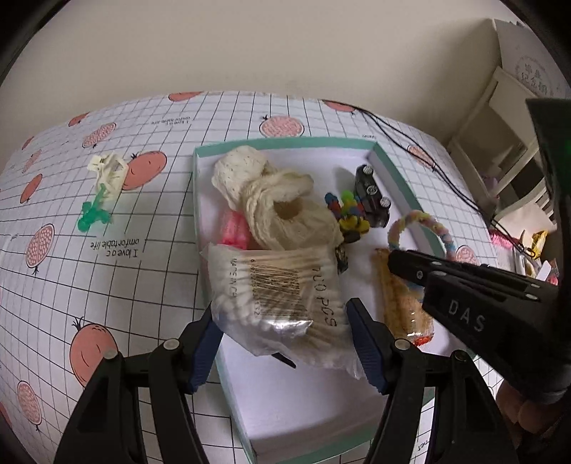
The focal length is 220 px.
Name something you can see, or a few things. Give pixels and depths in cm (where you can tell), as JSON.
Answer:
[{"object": "pink roller", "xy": [234, 232], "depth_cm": 16.6}, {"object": "cream lace cloth", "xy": [281, 203]}, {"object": "teal-rimmed white tray", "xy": [285, 142], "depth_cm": 22.7}]

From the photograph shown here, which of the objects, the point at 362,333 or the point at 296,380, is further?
the point at 296,380

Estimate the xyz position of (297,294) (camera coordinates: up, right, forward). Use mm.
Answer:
(-22, 6, 99)

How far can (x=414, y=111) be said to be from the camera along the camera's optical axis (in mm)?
357

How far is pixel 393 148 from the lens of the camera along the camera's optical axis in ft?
1.009

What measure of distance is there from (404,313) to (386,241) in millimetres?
82

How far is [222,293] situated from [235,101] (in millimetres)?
337

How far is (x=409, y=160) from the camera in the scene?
30.3 centimetres

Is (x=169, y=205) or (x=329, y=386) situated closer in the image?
(x=329, y=386)

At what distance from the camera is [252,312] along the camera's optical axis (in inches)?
3.45

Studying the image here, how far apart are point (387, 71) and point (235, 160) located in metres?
0.373

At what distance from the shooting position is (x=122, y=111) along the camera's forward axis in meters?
0.268

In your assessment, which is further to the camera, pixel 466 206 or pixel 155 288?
pixel 466 206

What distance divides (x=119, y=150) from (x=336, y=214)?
30.0 cm

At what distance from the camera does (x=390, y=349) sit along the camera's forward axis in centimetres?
7.1

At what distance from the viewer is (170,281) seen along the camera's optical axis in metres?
0.165

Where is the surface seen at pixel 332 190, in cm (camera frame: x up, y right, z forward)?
(6.1, 5.3, 23.2)

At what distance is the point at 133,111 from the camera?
0.269 m
